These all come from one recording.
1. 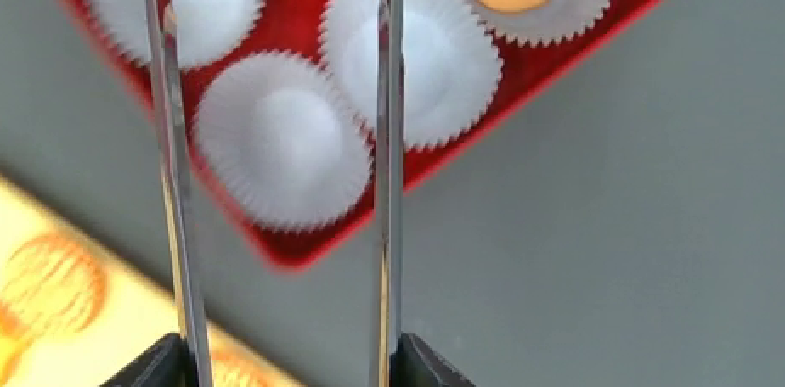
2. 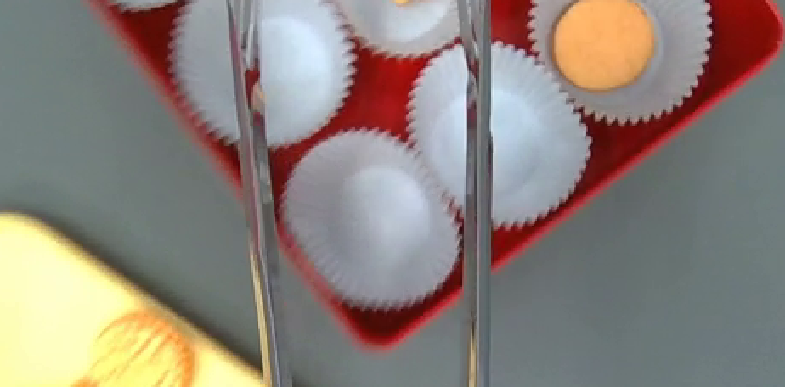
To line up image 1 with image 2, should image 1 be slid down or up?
down
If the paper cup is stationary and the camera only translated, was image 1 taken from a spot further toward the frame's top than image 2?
no
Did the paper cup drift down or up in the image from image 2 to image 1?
up
